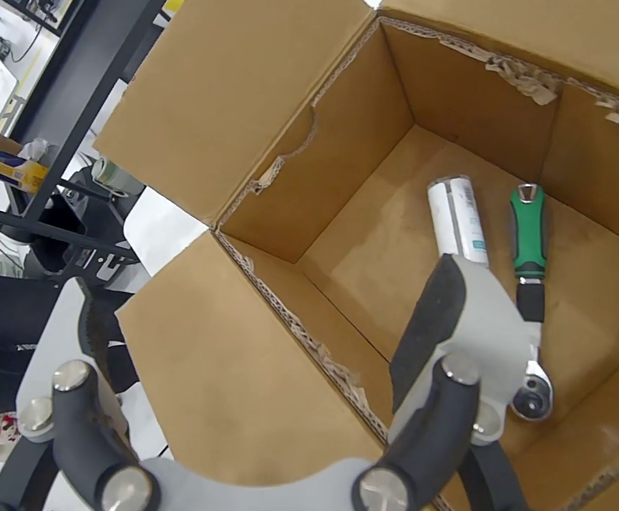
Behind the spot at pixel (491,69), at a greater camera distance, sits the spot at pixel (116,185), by 26.6 in.
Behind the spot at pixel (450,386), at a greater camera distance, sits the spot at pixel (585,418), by 7.2 in.
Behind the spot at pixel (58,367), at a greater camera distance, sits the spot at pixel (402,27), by 7.7 in.
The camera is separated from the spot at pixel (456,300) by 3.4 in.
